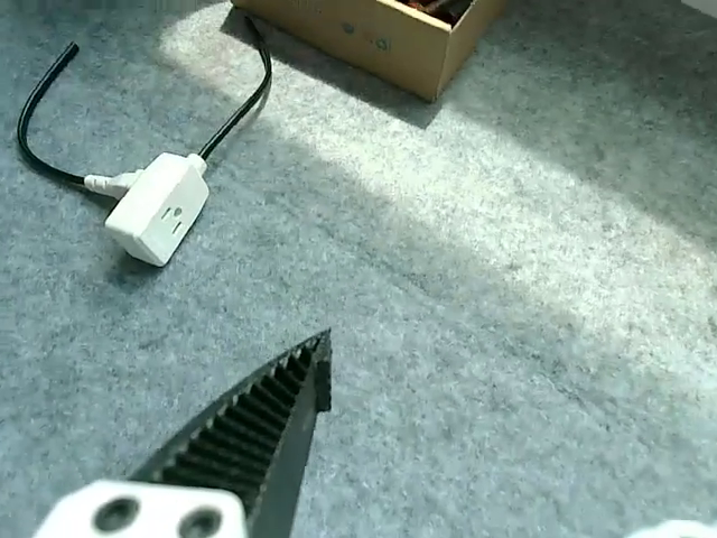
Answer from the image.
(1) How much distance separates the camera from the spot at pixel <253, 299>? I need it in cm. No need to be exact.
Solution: 24 cm
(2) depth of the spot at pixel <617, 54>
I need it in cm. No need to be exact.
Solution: 32 cm
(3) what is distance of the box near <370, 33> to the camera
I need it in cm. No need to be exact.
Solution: 28 cm
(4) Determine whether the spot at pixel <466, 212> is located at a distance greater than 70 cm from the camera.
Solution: no
